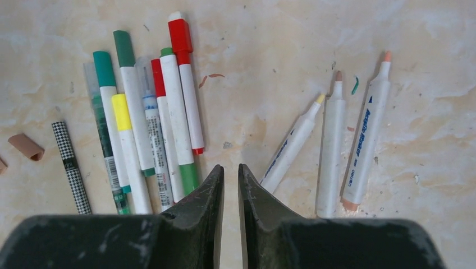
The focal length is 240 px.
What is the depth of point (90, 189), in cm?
22.6
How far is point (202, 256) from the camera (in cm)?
6.7
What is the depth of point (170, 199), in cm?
19.9
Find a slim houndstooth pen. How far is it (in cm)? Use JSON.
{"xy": [60, 130], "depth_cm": 22.1}
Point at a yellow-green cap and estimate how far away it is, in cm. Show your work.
Location: (119, 103)
Endpoints: (117, 94), (125, 129)
Size in pixels = sqrt((125 - 117)^2 + (129 - 94)^2) = 36 px
Actual size ≈ 3.0 cm
Distance from the camera = focal length * actual size / size in pixels = 240 * 3.0 / 36 = 20.0 cm
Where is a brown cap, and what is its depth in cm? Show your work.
Location: (20, 141)
Endpoints: (13, 135), (41, 157)
Size in pixels = sqrt((41 - 13)^2 + (157 - 135)^2) = 36 px
Actual size ≈ 3.2 cm
Distance from the camera = focal length * actual size / size in pixels = 240 * 3.2 / 36 = 21.3 cm
